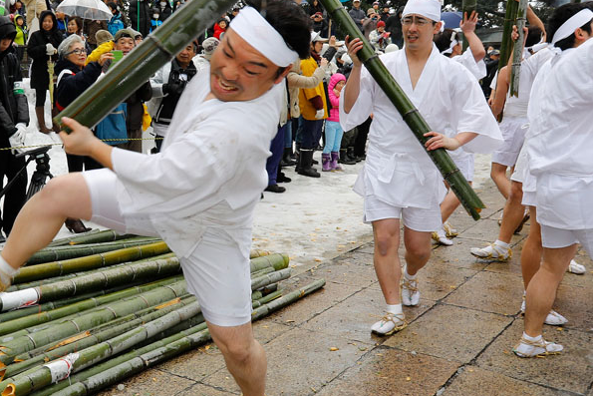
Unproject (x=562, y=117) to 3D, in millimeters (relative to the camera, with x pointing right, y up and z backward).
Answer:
(1496, 453, -3545)

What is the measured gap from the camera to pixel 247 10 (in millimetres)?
2485

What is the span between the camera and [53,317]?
3970 millimetres

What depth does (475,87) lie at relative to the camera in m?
4.39

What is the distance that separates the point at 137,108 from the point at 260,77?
5.17 m

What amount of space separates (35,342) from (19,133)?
388 centimetres

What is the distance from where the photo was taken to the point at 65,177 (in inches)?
100.0

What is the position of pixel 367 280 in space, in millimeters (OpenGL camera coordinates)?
(595, -691, -5409)

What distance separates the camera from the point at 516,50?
4880 mm

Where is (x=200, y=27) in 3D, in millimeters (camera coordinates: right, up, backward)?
(-332, 593, -2217)

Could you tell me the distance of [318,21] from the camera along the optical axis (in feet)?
43.0

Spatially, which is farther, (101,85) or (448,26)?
(448,26)

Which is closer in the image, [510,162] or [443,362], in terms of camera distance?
[443,362]

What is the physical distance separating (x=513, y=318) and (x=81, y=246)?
3.16 m

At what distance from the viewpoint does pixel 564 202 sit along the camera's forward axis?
353 centimetres

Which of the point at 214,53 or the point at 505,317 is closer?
the point at 214,53

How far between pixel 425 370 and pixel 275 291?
1500 mm

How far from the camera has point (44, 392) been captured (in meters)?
3.29

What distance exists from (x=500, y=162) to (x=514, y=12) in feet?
8.10

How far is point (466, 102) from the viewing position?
4.40 meters

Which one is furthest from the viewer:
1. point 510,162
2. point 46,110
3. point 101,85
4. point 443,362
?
point 46,110

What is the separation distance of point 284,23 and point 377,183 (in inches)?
81.0

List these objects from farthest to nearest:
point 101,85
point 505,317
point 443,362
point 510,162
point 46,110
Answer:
point 46,110, point 510,162, point 505,317, point 443,362, point 101,85
